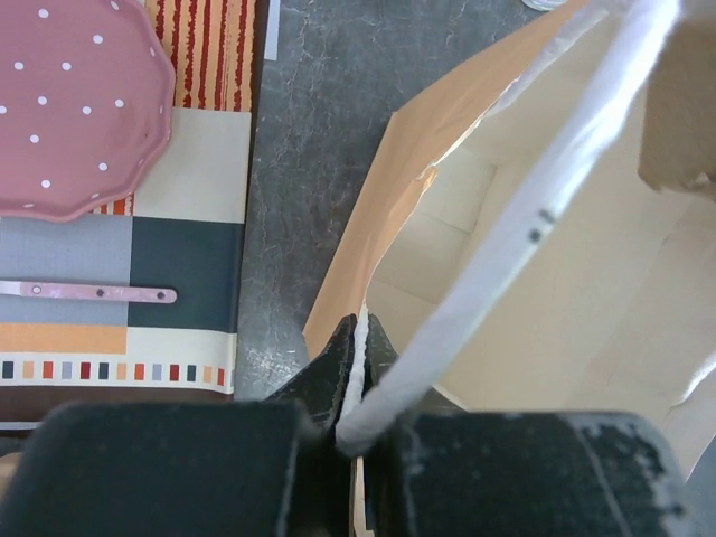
Of the point at (154, 436) and the point at (72, 103), which sits deeper in the scene?
Answer: The point at (72, 103)
the depth at the point at (83, 491)? Use inches.
Answer: 1.2 inches
Distance of the point at (205, 41) from camera < 10 inches? Reply YES or NO.
Answer: NO
Please determine how far apart the point at (154, 436) and the point at (173, 218) are. Use inches.
Answer: 14.4 inches
Distance of the point at (79, 17) from the lens? Use inches.
Answer: 13.2 inches
Tell me the distance between the camera and the point at (28, 301). Use inches.
Answer: 13.7 inches
How far away does the point at (173, 218) sit from the point where this was shot? Use inches.
Answer: 14.3 inches
